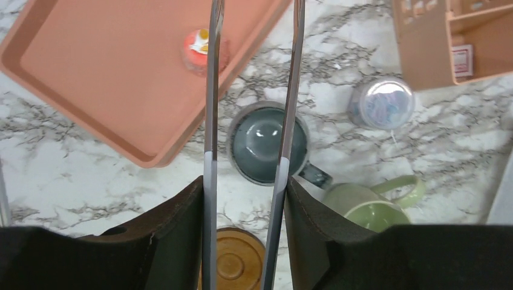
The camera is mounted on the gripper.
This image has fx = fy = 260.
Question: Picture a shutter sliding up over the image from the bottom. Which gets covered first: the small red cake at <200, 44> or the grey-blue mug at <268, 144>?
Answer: The grey-blue mug.

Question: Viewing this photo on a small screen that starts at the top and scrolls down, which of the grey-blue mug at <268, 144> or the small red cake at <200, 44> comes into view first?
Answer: The small red cake.

